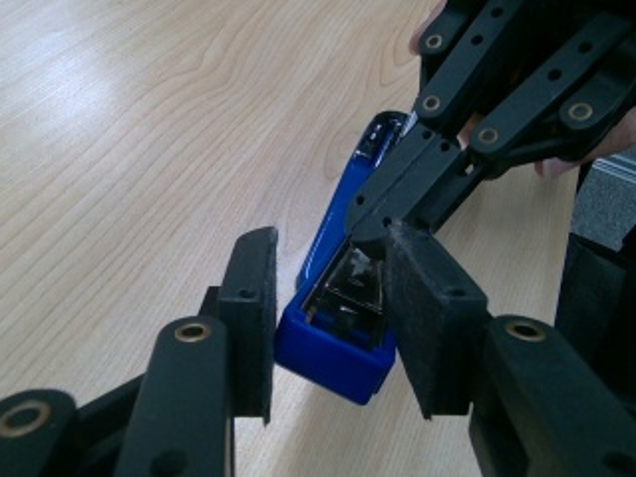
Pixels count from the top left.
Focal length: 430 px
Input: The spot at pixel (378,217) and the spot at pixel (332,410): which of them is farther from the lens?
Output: The spot at pixel (332,410)
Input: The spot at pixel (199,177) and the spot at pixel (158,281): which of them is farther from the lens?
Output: The spot at pixel (199,177)
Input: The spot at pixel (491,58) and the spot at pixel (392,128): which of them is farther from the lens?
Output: The spot at pixel (392,128)
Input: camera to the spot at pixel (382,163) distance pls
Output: 0.133 m
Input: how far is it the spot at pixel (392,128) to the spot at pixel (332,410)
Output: 0.156 m
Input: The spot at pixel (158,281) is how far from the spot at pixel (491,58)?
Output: 0.159 m
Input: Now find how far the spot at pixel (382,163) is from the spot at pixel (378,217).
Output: 0.022 m
